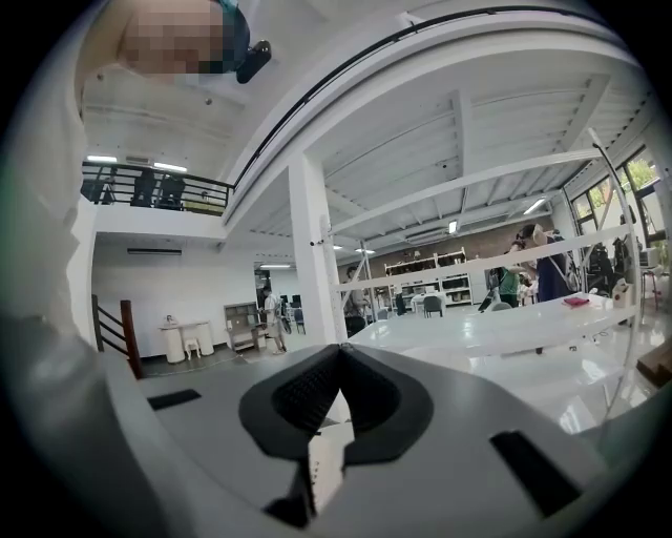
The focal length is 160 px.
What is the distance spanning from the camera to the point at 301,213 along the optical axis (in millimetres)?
1184

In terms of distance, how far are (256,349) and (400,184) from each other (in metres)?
4.806

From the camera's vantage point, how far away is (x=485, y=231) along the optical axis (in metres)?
3.764

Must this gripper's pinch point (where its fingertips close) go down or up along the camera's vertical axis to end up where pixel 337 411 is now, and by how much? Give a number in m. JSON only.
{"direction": "down", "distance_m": 1.084}

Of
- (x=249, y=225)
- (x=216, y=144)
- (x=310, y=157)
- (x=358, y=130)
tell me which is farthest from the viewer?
(x=216, y=144)

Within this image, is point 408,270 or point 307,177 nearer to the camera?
point 307,177

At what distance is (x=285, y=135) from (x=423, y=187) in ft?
7.544

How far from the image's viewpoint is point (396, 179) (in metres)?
2.151

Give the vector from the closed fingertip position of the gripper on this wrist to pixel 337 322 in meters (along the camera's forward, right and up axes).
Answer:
(1.018, -0.011, -0.348)

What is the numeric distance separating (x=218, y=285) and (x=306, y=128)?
3.962 meters

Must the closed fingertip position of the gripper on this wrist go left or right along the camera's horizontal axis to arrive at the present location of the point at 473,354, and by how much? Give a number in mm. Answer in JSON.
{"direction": "right", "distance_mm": 675}

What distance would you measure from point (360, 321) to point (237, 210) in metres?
2.413

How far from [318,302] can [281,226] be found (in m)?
2.676

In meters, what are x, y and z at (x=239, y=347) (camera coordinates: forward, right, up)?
(3.379, -2.527, -2.022)

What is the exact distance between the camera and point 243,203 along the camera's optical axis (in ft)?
6.703

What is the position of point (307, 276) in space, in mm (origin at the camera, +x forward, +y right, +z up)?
(1152, -242, -71)

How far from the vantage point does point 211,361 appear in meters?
2.267

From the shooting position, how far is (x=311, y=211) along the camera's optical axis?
3.818 ft

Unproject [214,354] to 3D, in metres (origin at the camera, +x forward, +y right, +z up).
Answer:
(2.633, -2.688, -1.876)

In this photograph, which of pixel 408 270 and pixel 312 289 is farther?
pixel 408 270

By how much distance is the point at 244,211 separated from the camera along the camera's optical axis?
6.582 feet

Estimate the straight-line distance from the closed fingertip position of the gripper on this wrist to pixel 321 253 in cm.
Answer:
108.3

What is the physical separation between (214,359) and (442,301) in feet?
17.123

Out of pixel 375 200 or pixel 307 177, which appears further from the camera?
pixel 375 200

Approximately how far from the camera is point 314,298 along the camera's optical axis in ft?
3.637

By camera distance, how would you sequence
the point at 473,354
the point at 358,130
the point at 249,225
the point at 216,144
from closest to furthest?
the point at 473,354 → the point at 358,130 → the point at 249,225 → the point at 216,144

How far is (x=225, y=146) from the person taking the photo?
3518mm
